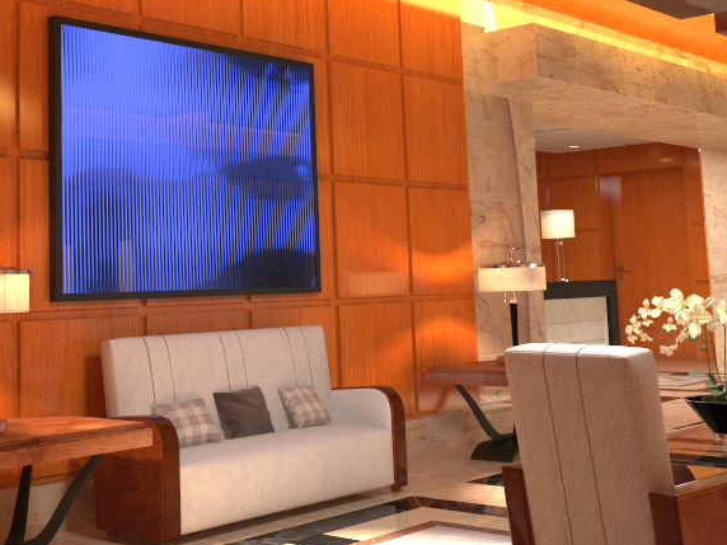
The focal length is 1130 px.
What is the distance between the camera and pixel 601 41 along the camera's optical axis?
1040 cm

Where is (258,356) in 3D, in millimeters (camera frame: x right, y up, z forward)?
(-582, -461, 6288)

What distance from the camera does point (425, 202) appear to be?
806 cm

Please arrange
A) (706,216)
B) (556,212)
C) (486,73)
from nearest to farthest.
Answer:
(486,73) < (556,212) < (706,216)

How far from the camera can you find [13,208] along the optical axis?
17.8 ft

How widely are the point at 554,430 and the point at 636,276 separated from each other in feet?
44.7

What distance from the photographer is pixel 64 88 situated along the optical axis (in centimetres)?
558

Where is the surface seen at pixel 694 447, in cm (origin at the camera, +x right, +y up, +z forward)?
(129, -68, 462)

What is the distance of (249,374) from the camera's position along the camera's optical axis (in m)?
6.21

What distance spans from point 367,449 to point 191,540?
48.6 inches

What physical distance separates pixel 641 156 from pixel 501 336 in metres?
8.23

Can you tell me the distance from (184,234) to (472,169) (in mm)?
3086

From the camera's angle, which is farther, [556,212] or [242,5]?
[556,212]

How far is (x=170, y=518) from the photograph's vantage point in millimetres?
5175

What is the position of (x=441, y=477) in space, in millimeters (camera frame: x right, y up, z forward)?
(464, -1225, 7039)

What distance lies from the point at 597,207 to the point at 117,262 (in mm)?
11880

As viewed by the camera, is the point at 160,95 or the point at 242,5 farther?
the point at 242,5

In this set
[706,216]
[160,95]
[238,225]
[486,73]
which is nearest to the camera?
[160,95]

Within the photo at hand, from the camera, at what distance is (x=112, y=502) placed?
17.7 feet

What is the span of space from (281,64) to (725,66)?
7403mm

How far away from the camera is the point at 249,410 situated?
6.02 m

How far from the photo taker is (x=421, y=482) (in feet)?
22.6

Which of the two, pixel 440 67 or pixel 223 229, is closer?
pixel 223 229
